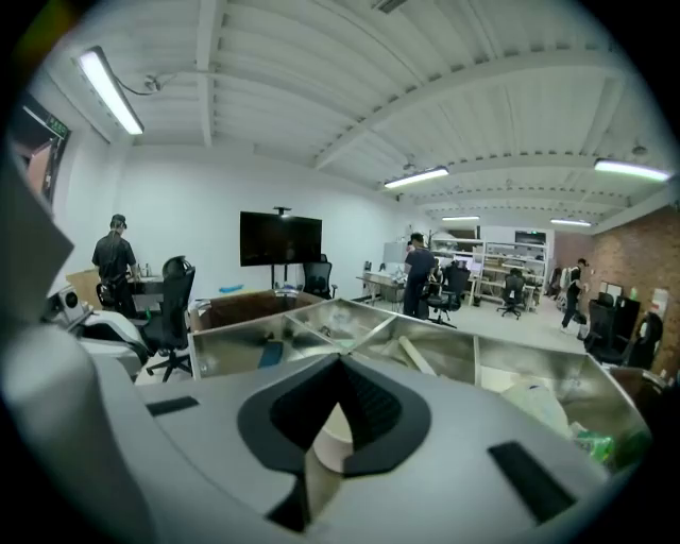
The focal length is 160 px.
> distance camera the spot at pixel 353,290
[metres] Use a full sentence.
From where the picture was taken, the spot at pixel 353,290 is about 3.602 m away.
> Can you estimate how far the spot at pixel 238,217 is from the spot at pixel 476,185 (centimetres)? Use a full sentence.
The spot at pixel 238,217 lies at a distance from the spot at pixel 476,185 of about 476.4 cm.
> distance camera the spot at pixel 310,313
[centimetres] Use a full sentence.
The camera is separated from the spot at pixel 310,313 by 44.9 cm.
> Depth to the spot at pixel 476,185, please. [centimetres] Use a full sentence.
The estimated depth of the spot at pixel 476,185 from the camera is 268.8 cm.
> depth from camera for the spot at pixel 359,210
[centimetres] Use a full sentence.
From the lens, the spot at pixel 359,210 is about 339.6 cm away.
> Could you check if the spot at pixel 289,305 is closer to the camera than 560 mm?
no
